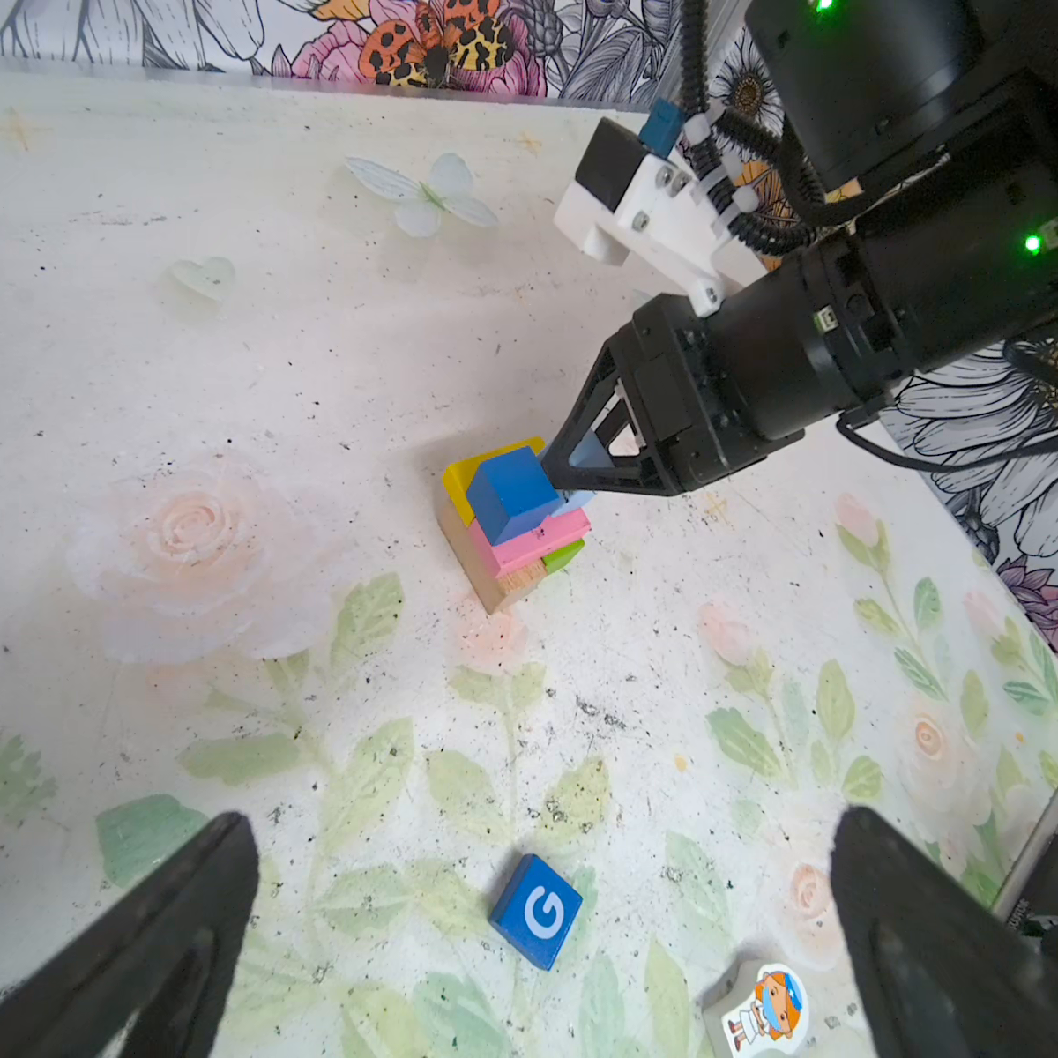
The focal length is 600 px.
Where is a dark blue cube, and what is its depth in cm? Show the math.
Pixel: (537, 909)
Edge pixels: (503, 893), (570, 929)
Apparent size = √((570 − 503)² + (929 − 893)²) = 76 px
Actual size ≈ 3.3 cm
Distance from the camera = focal length × actual size / apparent size = 600 × 3.3 / 76 = 26.1 cm
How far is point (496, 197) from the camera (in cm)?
49.9
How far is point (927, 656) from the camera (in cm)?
44.6
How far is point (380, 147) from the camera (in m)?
0.472
